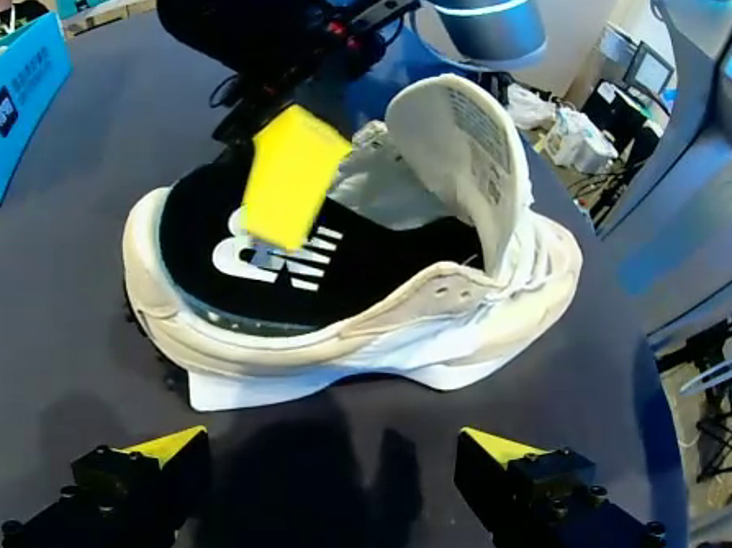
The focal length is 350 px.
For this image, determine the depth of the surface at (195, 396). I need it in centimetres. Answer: 15.9 centimetres
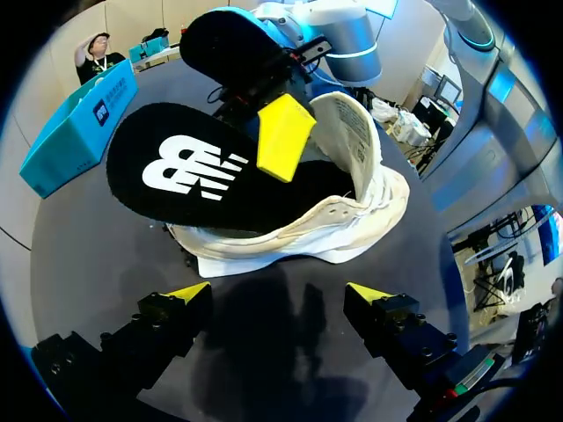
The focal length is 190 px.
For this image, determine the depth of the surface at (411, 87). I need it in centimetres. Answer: 162.4 centimetres
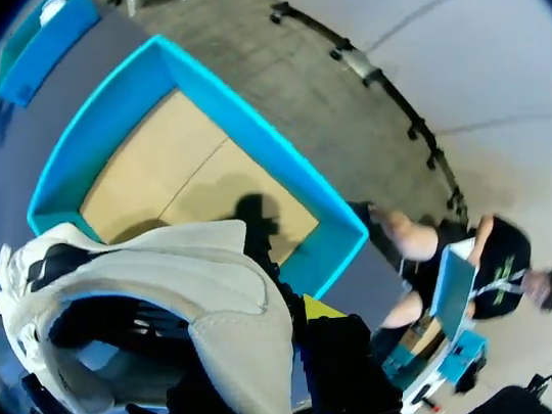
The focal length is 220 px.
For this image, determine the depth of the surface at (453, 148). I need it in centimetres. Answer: 122.3 centimetres
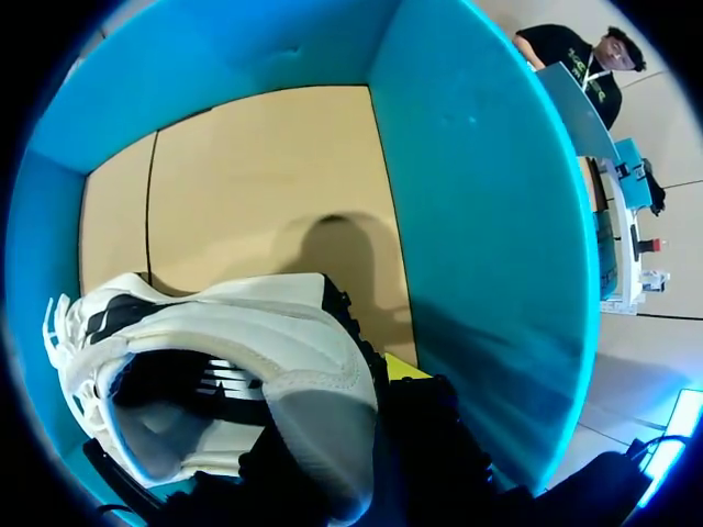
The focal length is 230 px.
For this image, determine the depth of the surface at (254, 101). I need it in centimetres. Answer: 14.4 centimetres
